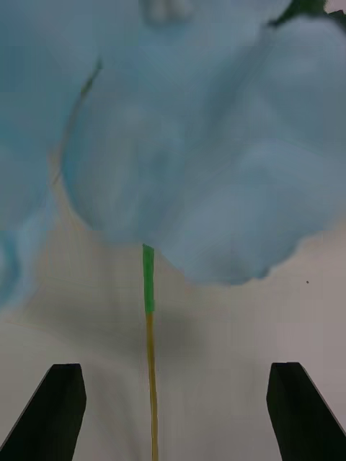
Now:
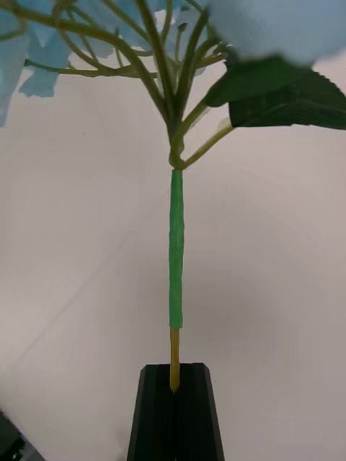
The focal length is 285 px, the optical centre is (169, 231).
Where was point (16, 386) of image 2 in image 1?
out of view
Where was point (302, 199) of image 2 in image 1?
out of view
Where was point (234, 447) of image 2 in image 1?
out of view
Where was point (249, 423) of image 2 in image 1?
out of view
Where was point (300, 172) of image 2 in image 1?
out of view
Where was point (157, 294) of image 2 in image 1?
out of view
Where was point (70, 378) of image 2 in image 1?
out of view
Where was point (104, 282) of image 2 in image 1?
out of view
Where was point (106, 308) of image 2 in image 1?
out of view
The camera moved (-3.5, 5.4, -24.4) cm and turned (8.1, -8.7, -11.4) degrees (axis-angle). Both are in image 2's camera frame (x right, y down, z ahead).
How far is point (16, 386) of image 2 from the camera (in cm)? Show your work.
Same point in image 1: out of view, so can't triangulate
Depth by eye ~ 39.5 cm
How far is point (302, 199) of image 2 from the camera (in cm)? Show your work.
Same point in image 1: out of view, so can't triangulate
Depth by eye ~ 35.3 cm
